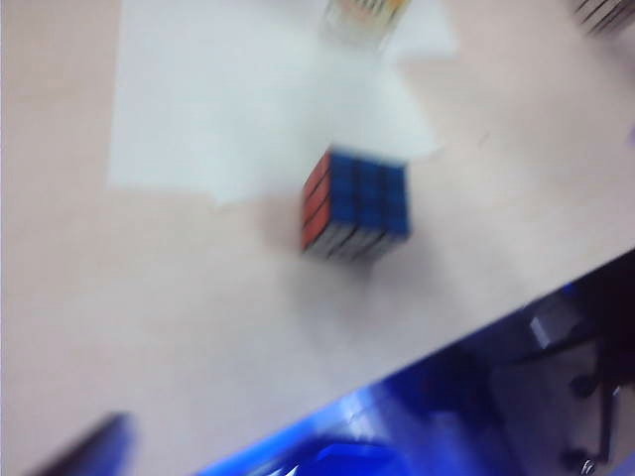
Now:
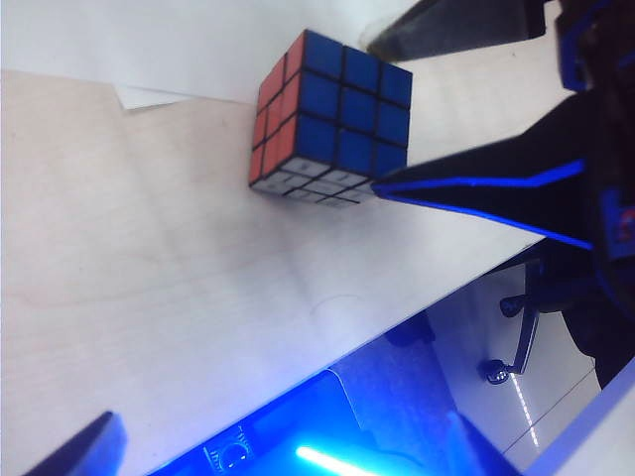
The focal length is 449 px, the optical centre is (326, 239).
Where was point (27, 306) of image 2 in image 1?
[157, 336]
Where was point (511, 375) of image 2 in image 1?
[598, 466]
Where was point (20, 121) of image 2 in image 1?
[155, 218]
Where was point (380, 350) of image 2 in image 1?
[449, 439]
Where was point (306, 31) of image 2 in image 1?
[332, 145]
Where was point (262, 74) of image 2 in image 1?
[307, 176]
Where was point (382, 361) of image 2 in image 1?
[452, 451]
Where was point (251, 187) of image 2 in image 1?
[304, 253]
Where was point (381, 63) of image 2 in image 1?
[385, 159]
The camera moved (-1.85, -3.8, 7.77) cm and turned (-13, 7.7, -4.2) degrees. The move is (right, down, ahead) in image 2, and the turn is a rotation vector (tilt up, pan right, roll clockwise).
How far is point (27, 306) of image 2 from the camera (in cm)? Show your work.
Same point in image 1: (157, 336)
Lens distortion: small
Corrected for the turn = (157, 336) rotated by (13, -7.7, 4.2) degrees = (85, 220)
Disparity in y = 220 - 306 = -86 px
Pixels from centre = 220 - 239 = -19 px
Depth = (focal length · move down - pixels from centre · move ahead) / disparity = (449 · (-3.8) - (-19) · 7.77) / (-86) = (-1706.2 - (-147.63)) / (-86) = -1558.57 / (-86) = 18.1 cm
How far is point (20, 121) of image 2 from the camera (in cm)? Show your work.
Same point in image 1: (155, 218)
Lens distortion: small
Corrected for the turn = (155, 218) rotated by (13, -7.7, 4.2) degrees = (79, 91)
Disparity in x = 79 - 20 = 59 px
Pixels from centre = 79 - 326 = -247 px
Depth = (focal length · move right - pixels from centre · move ahead) / disparity = (449 · (-1.85) - (-247) · 7.77) / 59 = (-830.65 - (-1919.19)) / 59 = 1088.54 / 59 = 18.4 cm
